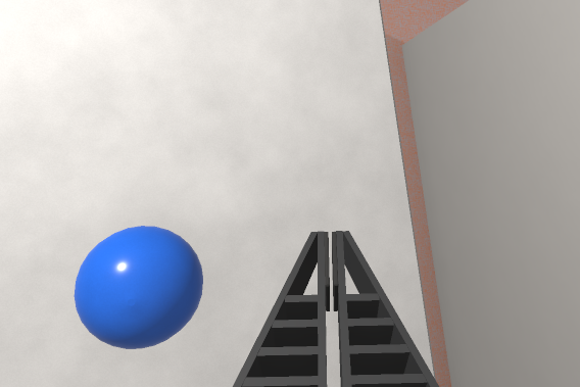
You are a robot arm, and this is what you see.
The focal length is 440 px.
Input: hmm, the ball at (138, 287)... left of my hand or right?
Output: Left.
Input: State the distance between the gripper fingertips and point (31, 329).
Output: Roughly 24.9 cm.
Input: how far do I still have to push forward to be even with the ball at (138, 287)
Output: Roughly 5.2 cm.
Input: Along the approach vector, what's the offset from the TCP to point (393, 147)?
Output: Roughly 17.6 cm.
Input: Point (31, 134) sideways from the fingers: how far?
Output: Left: 17.6 cm.
